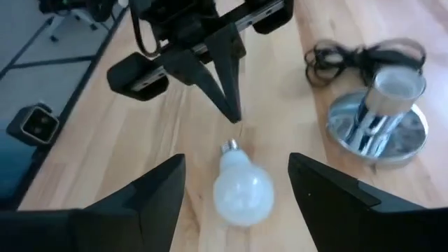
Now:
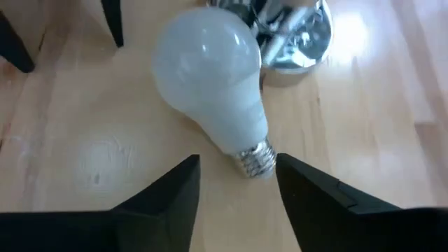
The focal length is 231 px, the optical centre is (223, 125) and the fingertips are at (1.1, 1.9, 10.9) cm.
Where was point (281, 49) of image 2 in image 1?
[385, 144]
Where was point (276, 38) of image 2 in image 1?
[379, 138]
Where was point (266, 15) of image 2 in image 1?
[368, 126]
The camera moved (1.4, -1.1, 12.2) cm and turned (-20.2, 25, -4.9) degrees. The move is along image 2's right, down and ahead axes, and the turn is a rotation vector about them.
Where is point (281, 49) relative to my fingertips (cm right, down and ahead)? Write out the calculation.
In image 1: (385, 144)
Lens distortion: small
Corrected for the turn = (385, 144) rotated by (20.2, -25, 4.9) degrees = (267, 72)
Disparity in y = 72 - 49 = 23 px
Pixels from centre = 72 - 125 = -53 px
Depth = (focal length × move down - pixels from centre × move ahead) / disparity = (231 × (-1.1) - (-53) × 12.2) / 23 = (-254.1 - (-646.6)) / 23 = 392.5 / 23 = 17.1 cm
Right of the camera = (x - centre x) × depth / focal length = (281 - 223) × 17.1 / 231 = 4.3 cm
Down from the camera = (y - centre y) × depth / focal length = (49 - 125) × 17.1 / 231 = -5.6 cm
From the fingertips = (right, down, depth) - fingertips = (4.3, -5.6, 17.1) - (1.1, 1.9, 10.9) = (3.2, -7.5, 6.2) cm
Between the fingers? no
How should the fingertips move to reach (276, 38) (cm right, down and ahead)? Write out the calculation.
In image 1: (379, 138)
Lens distortion: small
Corrected for the turn = (379, 138) rotated by (20.2, -25, 4.9) degrees = (264, 66)
Disparity in y = 66 - 38 = 28 px
Pixels from centre = 66 - 125 = -59 px
Depth = (focal length × move down - pixels from centre × move ahead) / disparity = (231 × (-1.1) - (-59) × 12.2) / 28 = (-254.1 - (-719.8)) / 28 = 465.7 / 28 = 16.6 cm
Right of the camera = (x - centre x) × depth / focal length = (276 - 223) × 16.6 / 231 = 3.8 cm
Down from the camera = (y - centre y) × depth / focal length = (38 - 125) × 16.6 / 231 = -6.3 cm
From the fingertips = (right, down, depth) - fingertips = (3.8, -6.3, 16.6) - (1.1, 1.9, 10.9) = (2.7, -8.2, 5.7) cm
Between the fingers? no
